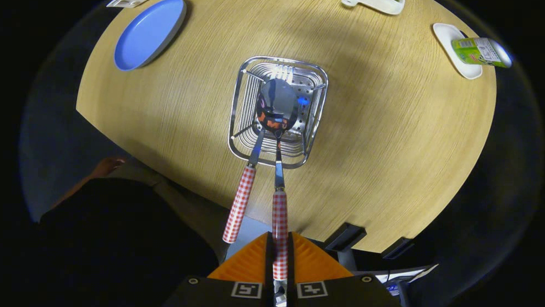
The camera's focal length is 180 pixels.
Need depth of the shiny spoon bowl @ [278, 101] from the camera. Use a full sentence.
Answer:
The camera is separated from the shiny spoon bowl @ [278, 101] by 6.3 inches.
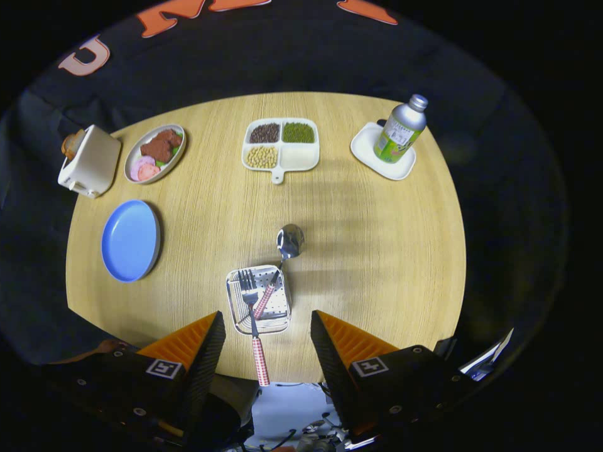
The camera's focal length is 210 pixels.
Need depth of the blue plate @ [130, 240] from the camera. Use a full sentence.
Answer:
The camera is separated from the blue plate @ [130, 240] by 13.9 inches.
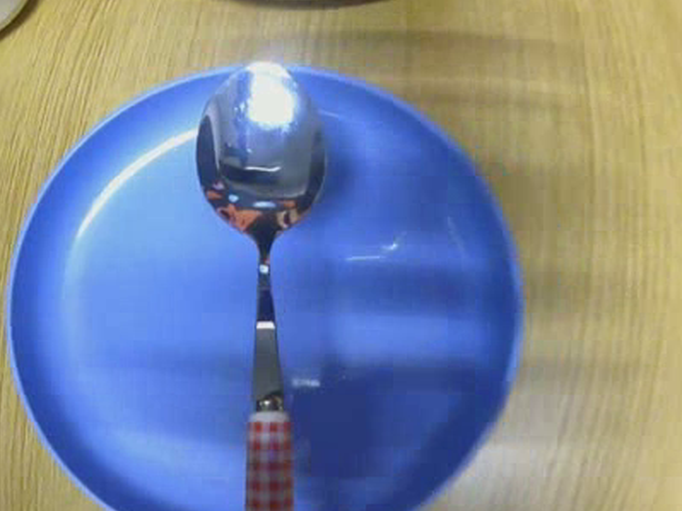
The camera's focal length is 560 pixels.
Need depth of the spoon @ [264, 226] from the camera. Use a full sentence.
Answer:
The camera is separated from the spoon @ [264, 226] by 6.6 inches.
